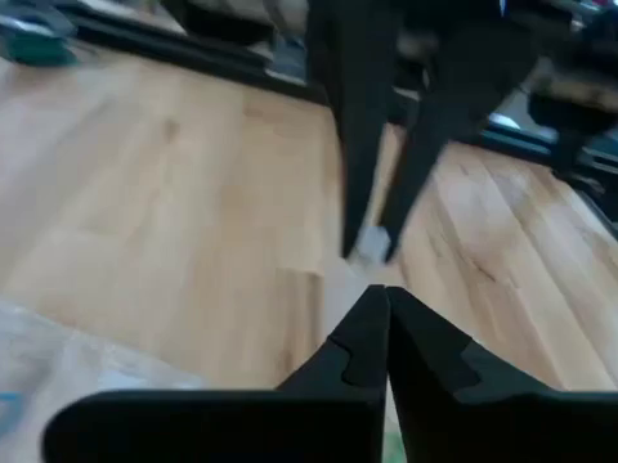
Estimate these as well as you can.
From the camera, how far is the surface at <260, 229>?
Depth: 32.4 cm.
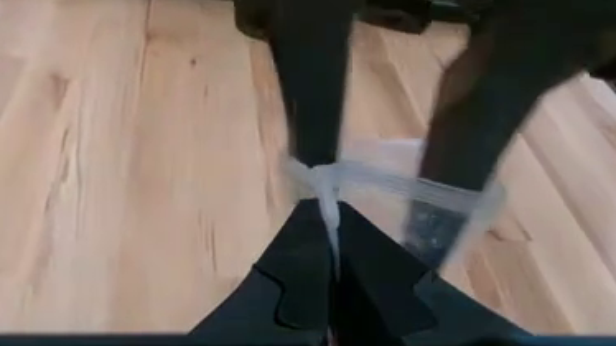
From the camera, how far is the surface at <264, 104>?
Depth: 41.0 cm.
